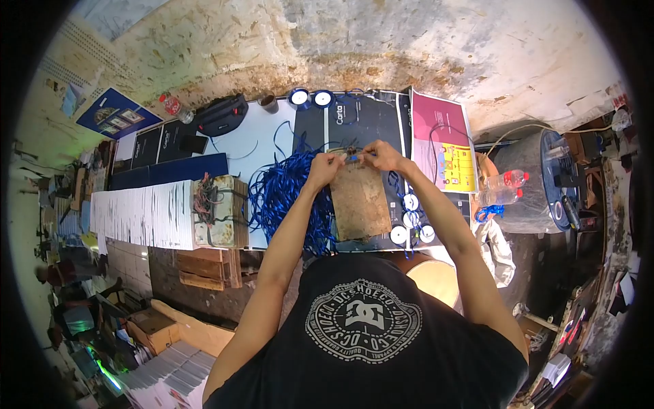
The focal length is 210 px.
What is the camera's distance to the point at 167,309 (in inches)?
64.80

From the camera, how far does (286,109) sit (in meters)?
0.765

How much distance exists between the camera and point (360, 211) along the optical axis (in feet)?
1.981

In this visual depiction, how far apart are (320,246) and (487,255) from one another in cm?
104.2

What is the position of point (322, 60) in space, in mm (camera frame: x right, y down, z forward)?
(-15, -482, 582)

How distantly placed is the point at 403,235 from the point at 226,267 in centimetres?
85.1

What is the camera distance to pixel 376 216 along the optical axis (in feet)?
1.973

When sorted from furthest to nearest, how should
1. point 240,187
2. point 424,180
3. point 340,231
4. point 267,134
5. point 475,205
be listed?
point 475,205, point 267,134, point 240,187, point 340,231, point 424,180

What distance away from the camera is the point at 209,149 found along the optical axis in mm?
798

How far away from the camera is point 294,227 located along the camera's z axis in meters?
0.442

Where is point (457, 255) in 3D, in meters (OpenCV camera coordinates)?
(0.260, 0.103, 0.348)

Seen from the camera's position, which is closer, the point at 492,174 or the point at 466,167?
the point at 466,167

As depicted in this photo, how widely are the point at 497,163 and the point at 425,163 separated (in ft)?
2.558

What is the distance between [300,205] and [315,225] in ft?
0.756

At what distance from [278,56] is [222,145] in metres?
0.445

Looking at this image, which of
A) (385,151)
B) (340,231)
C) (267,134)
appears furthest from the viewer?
(267,134)

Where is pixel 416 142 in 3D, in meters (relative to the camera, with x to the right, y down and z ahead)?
(0.344, -0.232, 0.722)

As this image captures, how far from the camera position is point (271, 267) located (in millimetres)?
388

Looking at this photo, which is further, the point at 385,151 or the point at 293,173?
the point at 293,173

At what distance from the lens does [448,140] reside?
0.719 m

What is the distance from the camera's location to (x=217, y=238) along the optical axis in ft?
1.946

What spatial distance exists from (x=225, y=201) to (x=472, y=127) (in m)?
1.330

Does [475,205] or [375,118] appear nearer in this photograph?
[375,118]
